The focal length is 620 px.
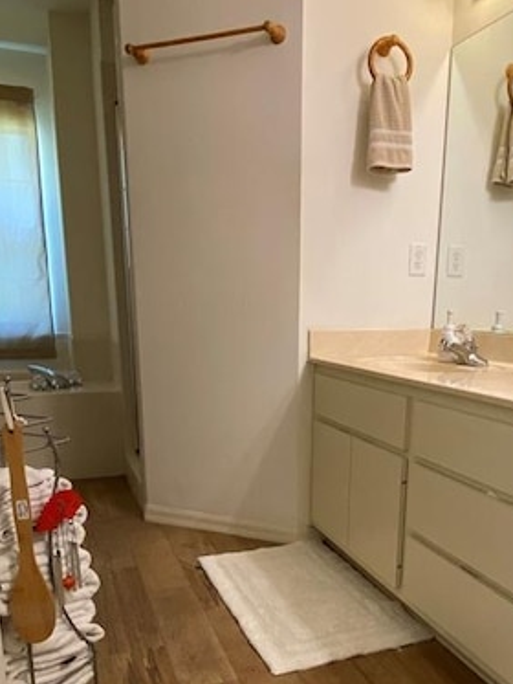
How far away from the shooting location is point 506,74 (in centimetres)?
237

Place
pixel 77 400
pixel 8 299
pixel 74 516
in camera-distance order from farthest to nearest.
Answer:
pixel 8 299 → pixel 77 400 → pixel 74 516

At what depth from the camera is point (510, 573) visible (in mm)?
1386

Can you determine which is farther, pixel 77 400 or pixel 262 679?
pixel 77 400

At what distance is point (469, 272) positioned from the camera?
2533 millimetres

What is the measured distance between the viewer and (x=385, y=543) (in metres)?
1.94

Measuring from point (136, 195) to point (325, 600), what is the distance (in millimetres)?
1805

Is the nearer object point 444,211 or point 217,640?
point 217,640

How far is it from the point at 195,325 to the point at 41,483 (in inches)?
48.6

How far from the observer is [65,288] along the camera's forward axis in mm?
4438

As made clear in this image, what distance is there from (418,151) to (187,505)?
5.91ft

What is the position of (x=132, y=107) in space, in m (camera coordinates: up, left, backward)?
(0.88, 0.47, -2.75)

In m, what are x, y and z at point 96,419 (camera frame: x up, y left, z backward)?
(-0.49, 0.91, -3.63)

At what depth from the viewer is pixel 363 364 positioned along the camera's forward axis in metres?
2.30

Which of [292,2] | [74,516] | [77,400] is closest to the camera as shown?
[74,516]

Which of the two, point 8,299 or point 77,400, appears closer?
point 77,400

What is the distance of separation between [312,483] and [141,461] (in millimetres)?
909

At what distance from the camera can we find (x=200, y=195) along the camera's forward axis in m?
2.67

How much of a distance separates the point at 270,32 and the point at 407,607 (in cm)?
209

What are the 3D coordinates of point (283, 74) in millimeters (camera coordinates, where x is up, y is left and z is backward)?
(942, -117, -2528)

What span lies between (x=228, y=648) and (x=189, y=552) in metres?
0.75

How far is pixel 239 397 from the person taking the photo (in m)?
2.66

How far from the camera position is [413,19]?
8.59ft
